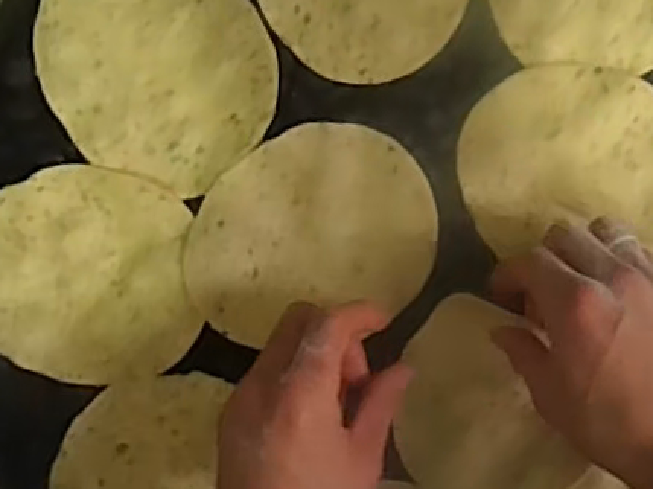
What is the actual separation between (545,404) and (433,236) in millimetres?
117

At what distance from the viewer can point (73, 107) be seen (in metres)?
0.491

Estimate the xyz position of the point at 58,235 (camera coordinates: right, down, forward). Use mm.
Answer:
(-146, -5, 502)

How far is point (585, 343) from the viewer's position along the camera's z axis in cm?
38.4

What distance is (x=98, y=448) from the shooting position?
51.4 cm

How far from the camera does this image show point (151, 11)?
19.10 inches

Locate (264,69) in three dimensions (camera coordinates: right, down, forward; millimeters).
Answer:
(-32, -93, 479)

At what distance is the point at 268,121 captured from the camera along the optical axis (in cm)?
47.6

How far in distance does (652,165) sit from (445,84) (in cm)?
12.0

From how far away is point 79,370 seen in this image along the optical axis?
510mm

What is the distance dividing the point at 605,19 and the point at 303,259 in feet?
0.676

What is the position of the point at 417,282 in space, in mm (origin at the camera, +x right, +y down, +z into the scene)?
(51, 21, 482)

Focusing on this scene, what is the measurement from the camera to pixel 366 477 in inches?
16.49

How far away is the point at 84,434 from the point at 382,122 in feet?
0.800

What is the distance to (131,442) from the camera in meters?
0.515

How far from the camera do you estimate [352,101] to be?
0.486m
